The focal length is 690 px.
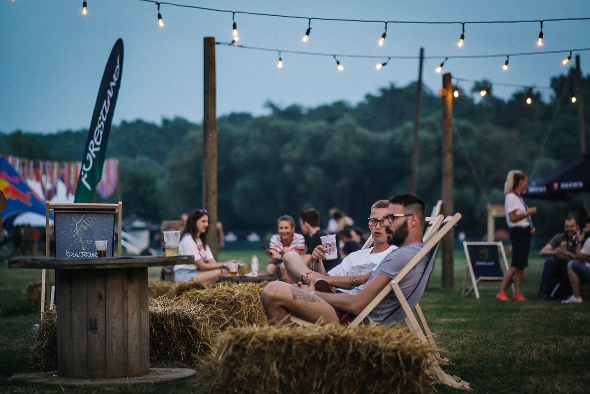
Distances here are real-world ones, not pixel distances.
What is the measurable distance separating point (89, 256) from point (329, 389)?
249 cm

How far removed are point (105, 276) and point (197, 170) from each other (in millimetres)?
52956

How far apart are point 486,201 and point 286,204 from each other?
624 inches

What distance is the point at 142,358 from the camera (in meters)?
4.48

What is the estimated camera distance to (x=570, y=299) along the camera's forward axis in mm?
9867

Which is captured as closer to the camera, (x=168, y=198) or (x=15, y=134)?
(x=168, y=198)

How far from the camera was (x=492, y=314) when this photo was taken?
8.36 metres

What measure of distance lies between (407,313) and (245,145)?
5383cm

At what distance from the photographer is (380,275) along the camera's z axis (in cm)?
413

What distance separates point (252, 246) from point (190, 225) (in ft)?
123

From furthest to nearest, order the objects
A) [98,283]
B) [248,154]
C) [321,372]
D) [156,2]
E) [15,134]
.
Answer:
1. [15,134]
2. [248,154]
3. [156,2]
4. [98,283]
5. [321,372]

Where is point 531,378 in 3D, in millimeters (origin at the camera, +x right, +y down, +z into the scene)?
(1544, 1182, 4531)

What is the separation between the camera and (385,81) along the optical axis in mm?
67250

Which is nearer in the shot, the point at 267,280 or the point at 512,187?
the point at 267,280

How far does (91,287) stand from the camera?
14.0ft

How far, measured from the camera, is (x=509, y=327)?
7145mm

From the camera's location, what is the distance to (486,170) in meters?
47.5

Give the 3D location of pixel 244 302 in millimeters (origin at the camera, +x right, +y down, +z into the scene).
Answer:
(-443, 923, 6109)

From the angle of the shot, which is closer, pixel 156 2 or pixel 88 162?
pixel 88 162

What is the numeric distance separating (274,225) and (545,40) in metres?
45.3

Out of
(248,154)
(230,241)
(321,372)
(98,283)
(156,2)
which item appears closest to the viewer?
(321,372)

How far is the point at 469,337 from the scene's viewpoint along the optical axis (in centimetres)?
648

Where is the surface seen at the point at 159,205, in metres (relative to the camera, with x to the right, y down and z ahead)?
(-11.63, 0.74, 59.66)
